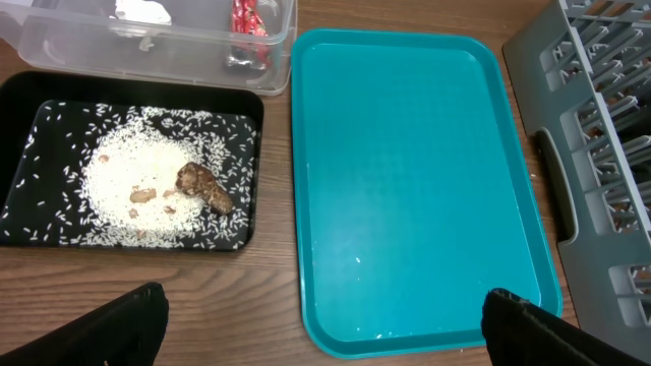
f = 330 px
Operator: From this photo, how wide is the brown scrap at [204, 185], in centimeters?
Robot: 2.8 cm
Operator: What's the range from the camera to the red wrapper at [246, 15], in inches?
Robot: 16.5 in
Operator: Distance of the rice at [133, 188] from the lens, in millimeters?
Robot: 357 mm
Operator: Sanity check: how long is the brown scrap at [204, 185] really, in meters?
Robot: 0.066 m
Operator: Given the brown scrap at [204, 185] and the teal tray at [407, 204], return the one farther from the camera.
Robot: The teal tray
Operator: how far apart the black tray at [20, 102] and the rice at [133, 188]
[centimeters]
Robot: 15.1 cm
